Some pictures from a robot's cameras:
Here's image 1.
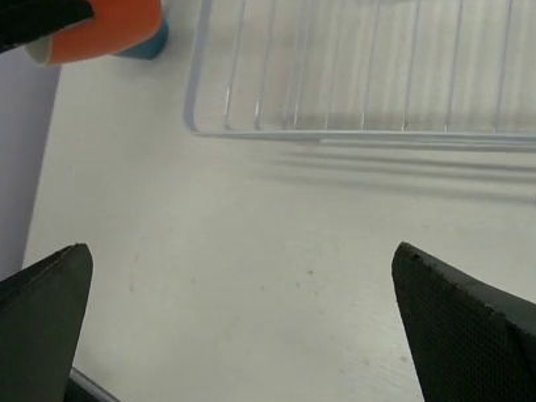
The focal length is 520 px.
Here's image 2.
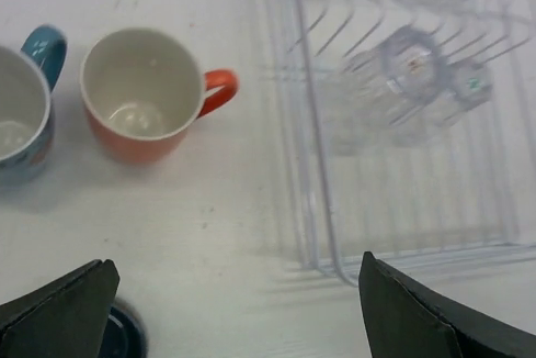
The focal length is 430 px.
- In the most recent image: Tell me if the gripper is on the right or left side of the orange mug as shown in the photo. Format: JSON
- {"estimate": "right"}
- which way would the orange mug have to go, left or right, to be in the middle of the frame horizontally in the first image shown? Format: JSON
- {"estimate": "right"}
